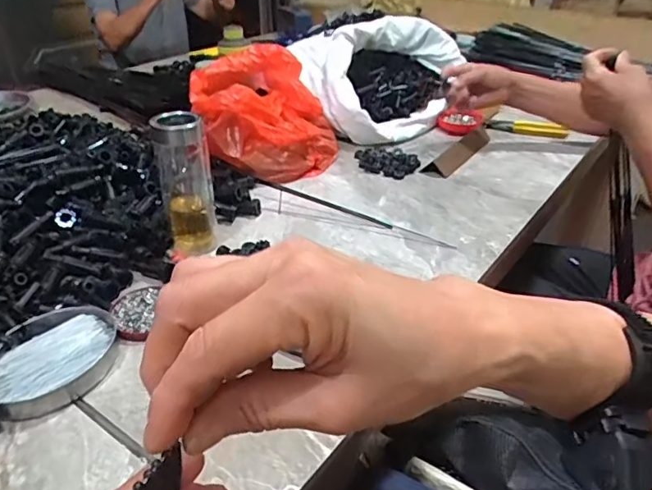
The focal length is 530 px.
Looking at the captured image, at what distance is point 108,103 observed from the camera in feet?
3.730

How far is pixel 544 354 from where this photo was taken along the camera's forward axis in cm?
22.7

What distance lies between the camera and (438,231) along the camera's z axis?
0.746m

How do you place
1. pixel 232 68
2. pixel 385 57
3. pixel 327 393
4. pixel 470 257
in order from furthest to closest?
pixel 385 57, pixel 232 68, pixel 470 257, pixel 327 393

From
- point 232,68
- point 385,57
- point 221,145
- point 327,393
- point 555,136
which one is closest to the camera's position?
point 327,393

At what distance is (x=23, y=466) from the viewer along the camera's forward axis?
1.409ft

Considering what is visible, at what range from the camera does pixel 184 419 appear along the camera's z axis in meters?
0.180

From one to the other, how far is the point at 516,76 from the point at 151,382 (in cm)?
88.3

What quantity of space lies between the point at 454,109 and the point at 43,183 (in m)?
0.728

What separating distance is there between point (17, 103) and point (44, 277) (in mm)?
760

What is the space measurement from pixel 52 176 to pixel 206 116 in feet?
0.803

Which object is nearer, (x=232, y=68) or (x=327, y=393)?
(x=327, y=393)

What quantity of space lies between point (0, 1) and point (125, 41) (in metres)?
0.502

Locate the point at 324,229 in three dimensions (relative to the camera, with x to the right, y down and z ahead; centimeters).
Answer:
(-0.2, -2.2, 75.8)

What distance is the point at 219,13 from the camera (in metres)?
1.685

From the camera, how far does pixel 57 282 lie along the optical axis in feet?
1.976

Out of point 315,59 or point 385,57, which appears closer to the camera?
point 315,59

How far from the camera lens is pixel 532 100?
3.079ft

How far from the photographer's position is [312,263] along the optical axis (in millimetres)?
180

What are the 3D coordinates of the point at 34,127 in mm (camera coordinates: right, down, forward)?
(-519, -208, 940)

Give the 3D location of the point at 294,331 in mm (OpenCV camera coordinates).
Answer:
(-11, 28, 174)

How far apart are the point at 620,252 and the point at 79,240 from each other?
804 millimetres

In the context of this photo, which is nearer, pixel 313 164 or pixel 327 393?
pixel 327 393
